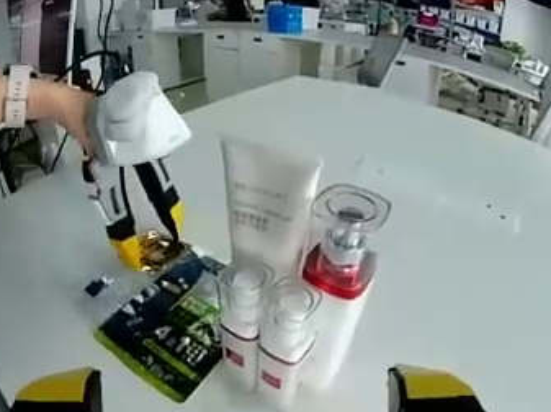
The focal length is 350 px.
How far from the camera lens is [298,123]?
2.455ft

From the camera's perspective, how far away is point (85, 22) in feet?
10.614

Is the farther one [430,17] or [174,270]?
[430,17]

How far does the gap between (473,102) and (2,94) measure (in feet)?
14.281

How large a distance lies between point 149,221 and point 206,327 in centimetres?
19.4

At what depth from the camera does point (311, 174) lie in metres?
0.173

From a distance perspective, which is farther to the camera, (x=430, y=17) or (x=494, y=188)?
(x=430, y=17)

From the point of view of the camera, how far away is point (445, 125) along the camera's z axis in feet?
2.698

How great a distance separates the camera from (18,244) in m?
0.369

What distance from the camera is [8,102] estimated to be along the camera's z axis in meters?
0.235

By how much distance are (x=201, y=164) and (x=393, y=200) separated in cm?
31.2

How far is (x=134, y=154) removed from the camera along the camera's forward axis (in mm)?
262

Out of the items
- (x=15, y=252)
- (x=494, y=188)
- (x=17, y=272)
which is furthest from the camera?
(x=494, y=188)

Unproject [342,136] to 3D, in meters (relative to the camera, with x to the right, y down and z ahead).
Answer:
(0.139, -0.143, 0.691)

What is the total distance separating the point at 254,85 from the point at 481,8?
423.2cm

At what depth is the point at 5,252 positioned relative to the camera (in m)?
0.354

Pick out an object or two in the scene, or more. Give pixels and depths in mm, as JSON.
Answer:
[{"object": "white tube", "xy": [268, 206], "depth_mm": 189}, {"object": "flat sachet", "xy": [165, 327], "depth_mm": 286}, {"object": "red collar", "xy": [342, 285], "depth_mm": 180}, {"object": "round white table", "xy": [512, 301], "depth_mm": 322}]

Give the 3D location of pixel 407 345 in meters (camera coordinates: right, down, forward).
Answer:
(0.124, 0.126, 0.283)
